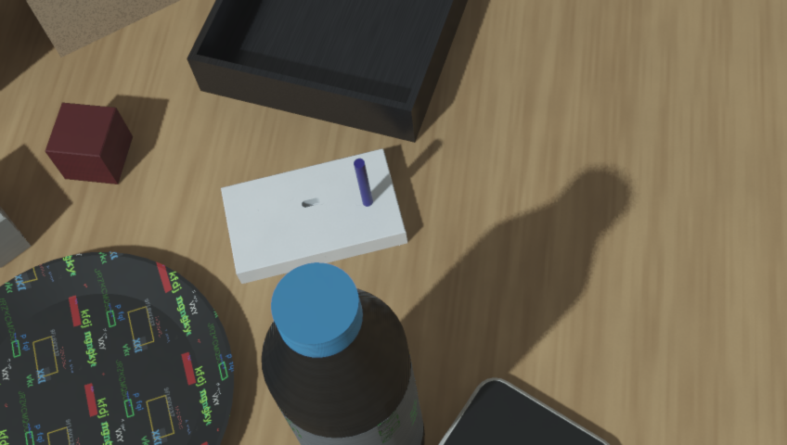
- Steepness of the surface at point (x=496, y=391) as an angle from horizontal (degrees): 0
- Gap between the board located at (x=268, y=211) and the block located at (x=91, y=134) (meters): 0.062
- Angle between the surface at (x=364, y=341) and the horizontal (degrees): 65
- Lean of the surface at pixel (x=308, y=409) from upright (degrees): 25
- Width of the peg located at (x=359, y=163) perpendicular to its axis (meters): 0.006
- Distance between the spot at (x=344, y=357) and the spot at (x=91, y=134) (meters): 0.255
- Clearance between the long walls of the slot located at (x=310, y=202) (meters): 0.004
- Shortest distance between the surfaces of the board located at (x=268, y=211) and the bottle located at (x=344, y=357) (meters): 0.067
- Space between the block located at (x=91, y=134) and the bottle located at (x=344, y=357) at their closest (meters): 0.172
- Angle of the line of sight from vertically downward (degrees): 27
